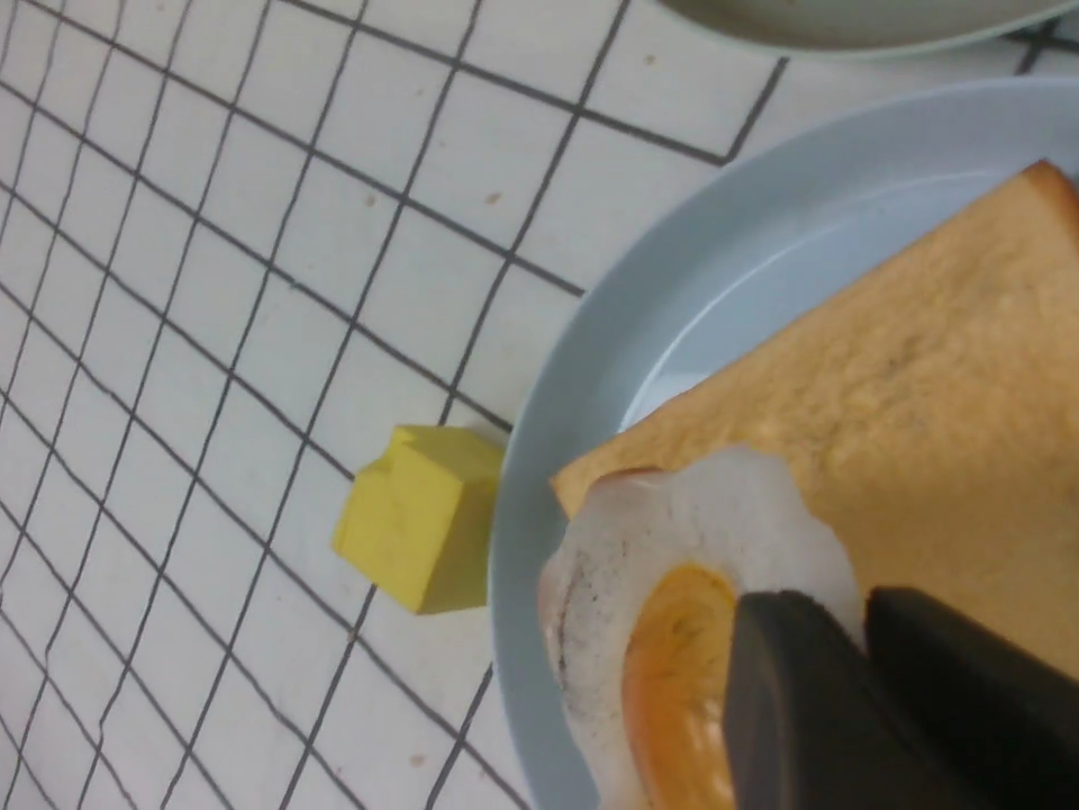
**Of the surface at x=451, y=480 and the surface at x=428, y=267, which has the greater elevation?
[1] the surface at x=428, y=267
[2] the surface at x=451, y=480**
2

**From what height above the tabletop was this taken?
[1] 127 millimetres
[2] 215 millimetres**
2

